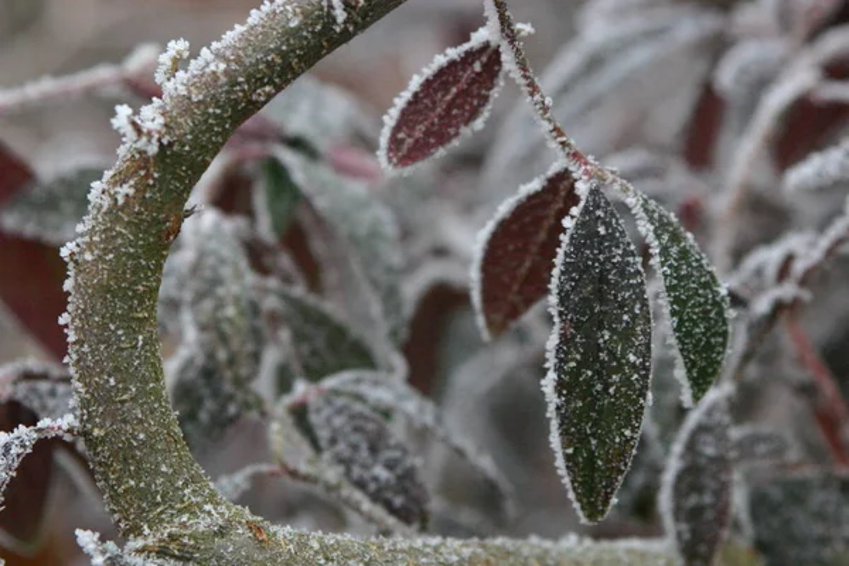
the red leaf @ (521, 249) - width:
1.3 cm
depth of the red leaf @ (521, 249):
23.7 cm
